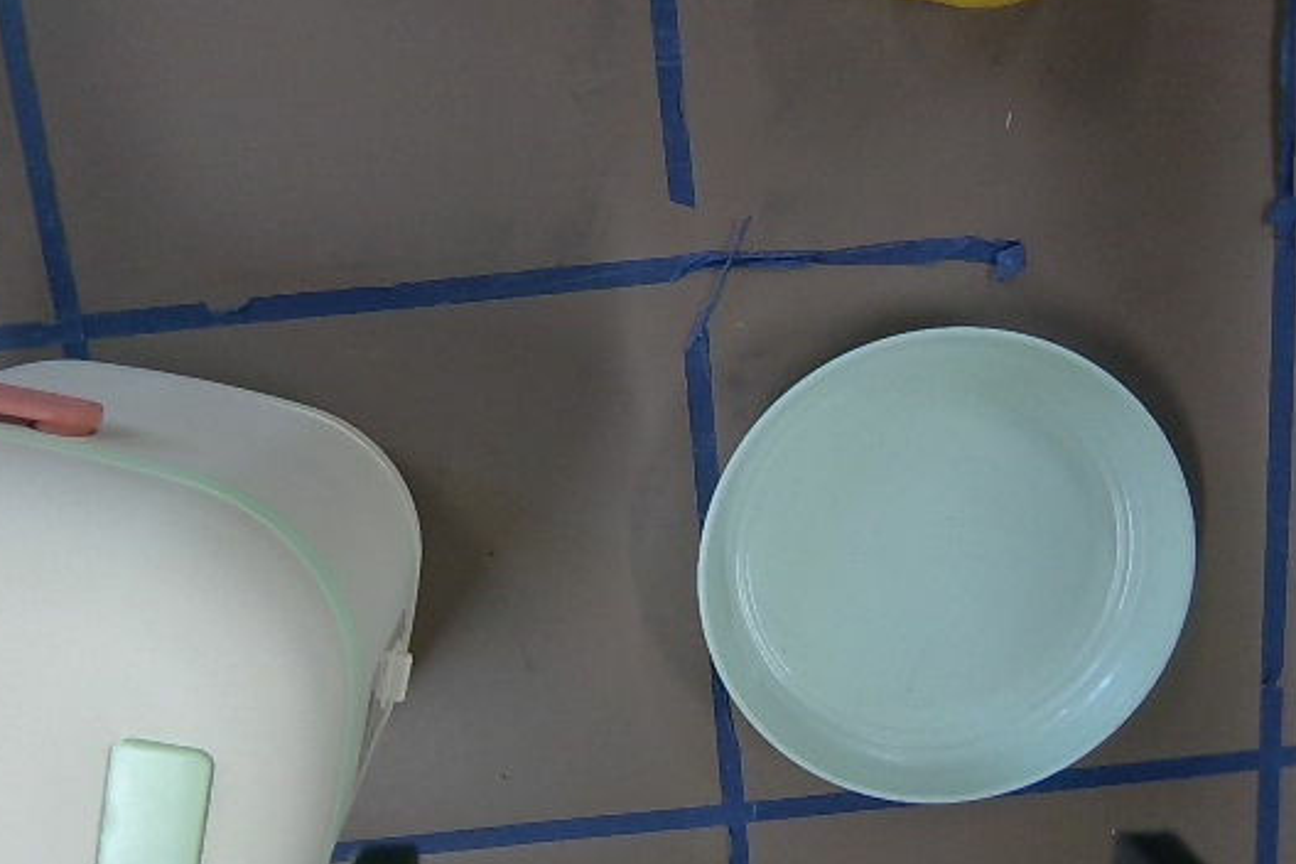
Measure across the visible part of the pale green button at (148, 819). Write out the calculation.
Actual size ≈ 2.5 cm
Opposite edges: (104, 813), (204, 827)
Size in the image = √((204 - 104)² + (827 - 813)²) = 101 px
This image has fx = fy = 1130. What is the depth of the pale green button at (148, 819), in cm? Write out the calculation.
Depth = focal length × actual size / size in the image = 1130 × 2.5 / 101 = 28.0 cm
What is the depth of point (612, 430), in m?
0.463
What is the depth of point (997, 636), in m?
0.480
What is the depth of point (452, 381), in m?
0.456
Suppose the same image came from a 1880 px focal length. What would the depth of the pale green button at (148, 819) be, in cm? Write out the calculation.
Depth = focal length × actual size / size in the image = 1880 × 2.5 / 101 = 46.5 cm
